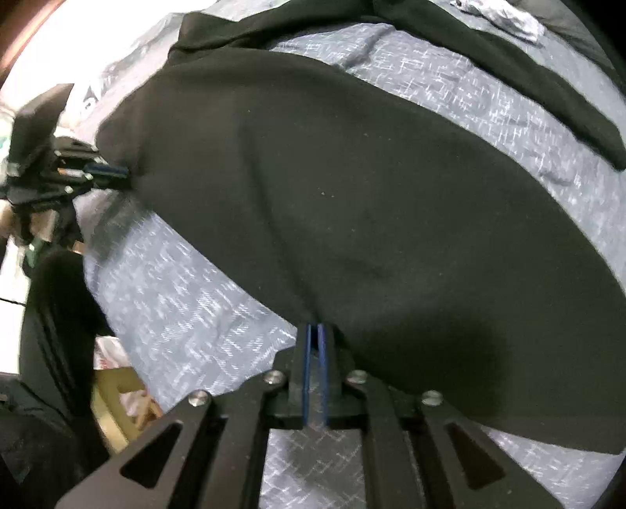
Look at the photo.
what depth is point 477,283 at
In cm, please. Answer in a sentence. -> From the viewpoint of this photo, point 477,283 is 11.4 centimetres away.
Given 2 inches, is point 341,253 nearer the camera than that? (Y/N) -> N
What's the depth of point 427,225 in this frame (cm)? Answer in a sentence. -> The range from the camera to point 427,225 is 12.6 centimetres.
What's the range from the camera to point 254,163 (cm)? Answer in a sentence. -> Along the camera's viewing axis, point 254,163 is 16.0 centimetres out.
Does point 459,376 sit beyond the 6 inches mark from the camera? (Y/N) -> N
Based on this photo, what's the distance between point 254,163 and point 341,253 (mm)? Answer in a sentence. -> The segment joining point 254,163 and point 341,253 has a length of 93 millimetres.
